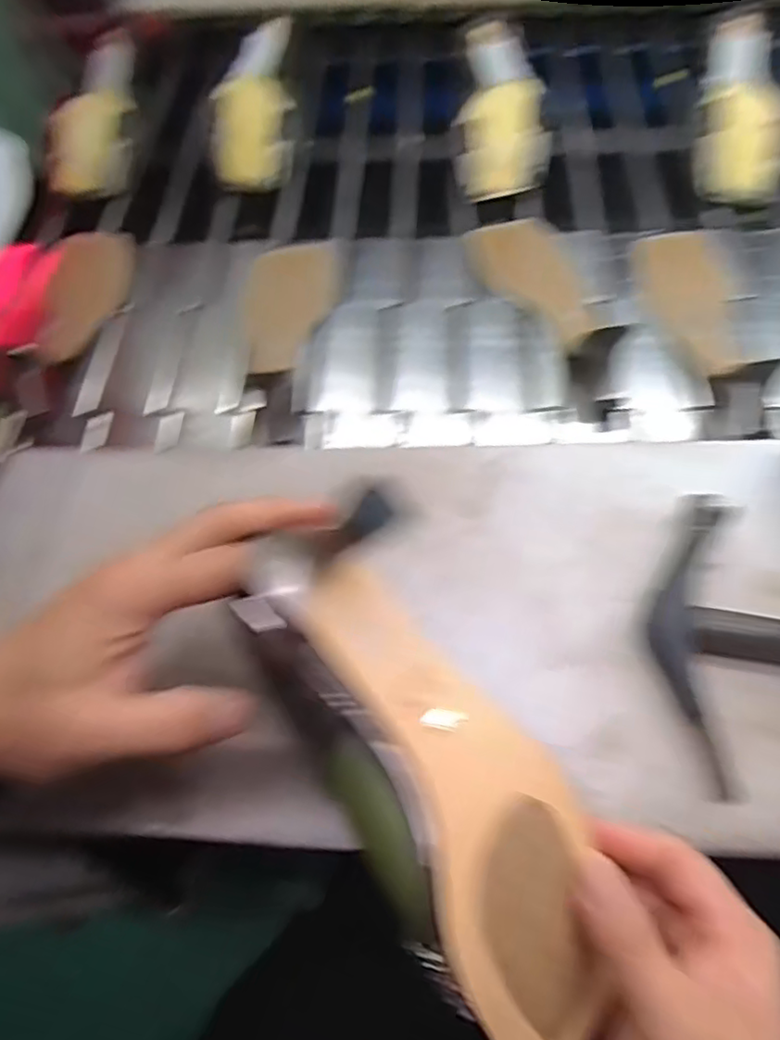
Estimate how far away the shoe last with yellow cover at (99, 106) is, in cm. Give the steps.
Endpoints: (107, 33), (100, 197)
Actual span ~ 17.9 cm
Span in the image = sqrt((107 - 100)**2 + (197 - 33)**2) = 164 px
Focal length ~ 620 px
Distance = focal length * actual span / span in the image = 620 * 17.9 / 164 = 67.7 cm
